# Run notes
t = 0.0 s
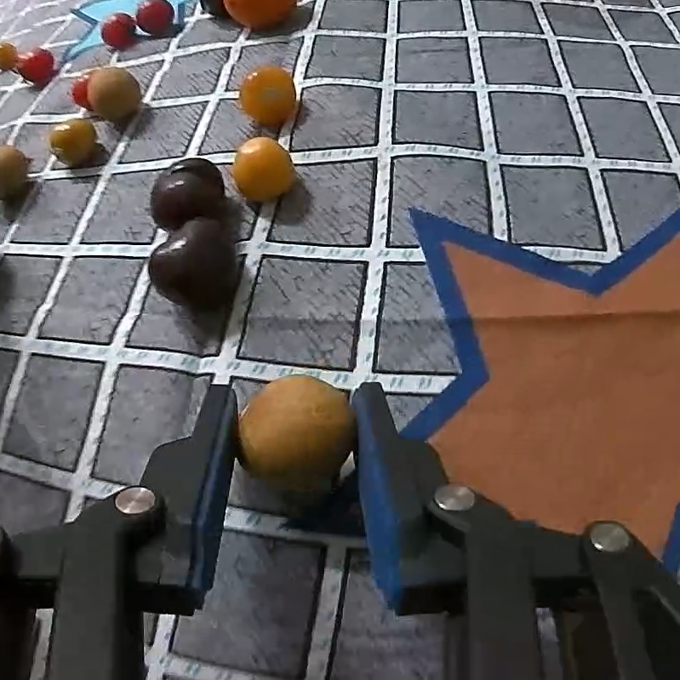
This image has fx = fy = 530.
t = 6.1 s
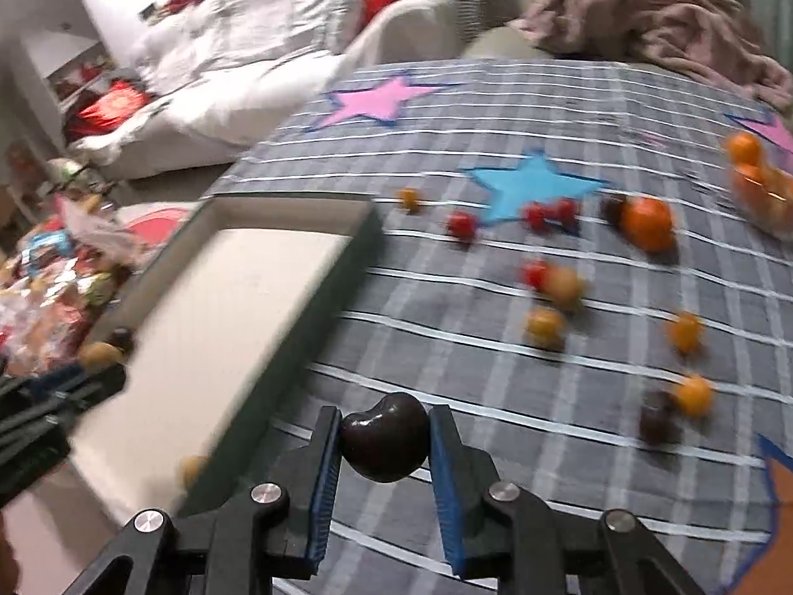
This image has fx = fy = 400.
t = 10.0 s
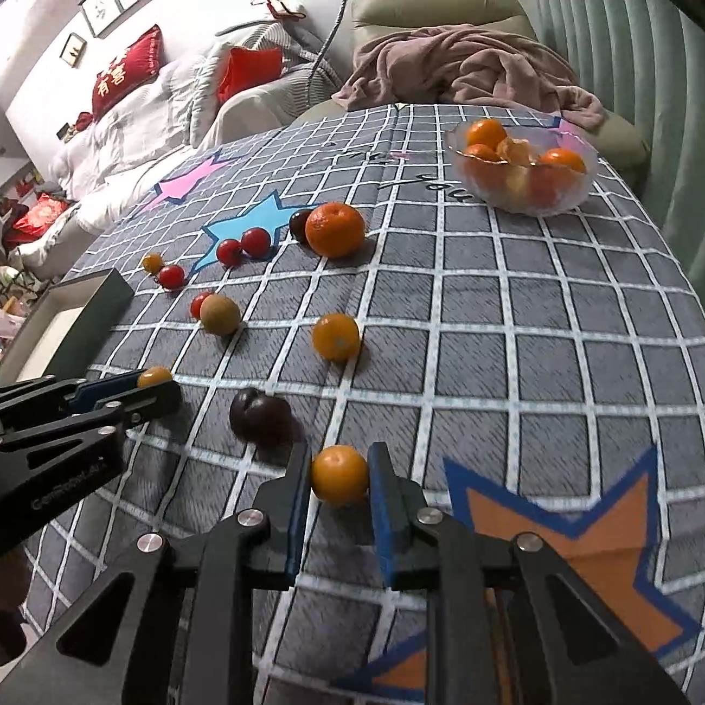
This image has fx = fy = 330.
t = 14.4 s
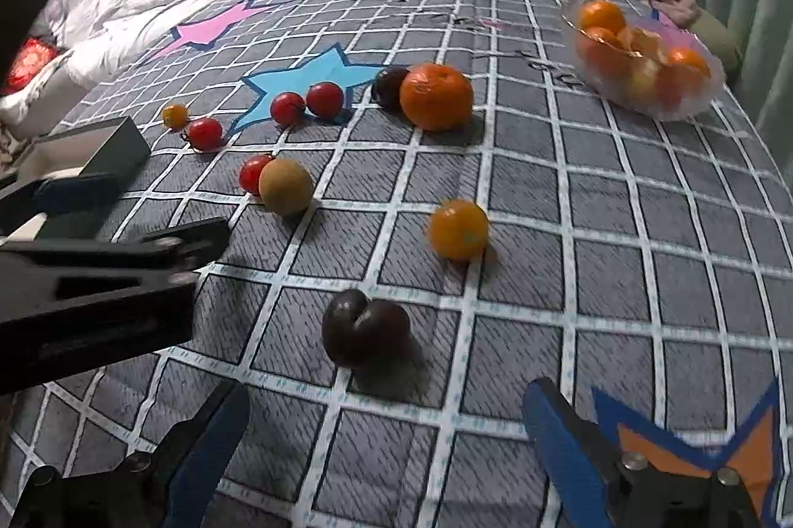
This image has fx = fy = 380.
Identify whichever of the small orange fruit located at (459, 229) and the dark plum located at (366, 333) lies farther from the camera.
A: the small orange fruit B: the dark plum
A
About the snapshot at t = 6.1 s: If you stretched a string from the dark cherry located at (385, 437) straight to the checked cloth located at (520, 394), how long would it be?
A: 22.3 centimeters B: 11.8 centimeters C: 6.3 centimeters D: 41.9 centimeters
B
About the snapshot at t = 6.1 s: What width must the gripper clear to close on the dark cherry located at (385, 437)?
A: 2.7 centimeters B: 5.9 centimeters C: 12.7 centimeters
A
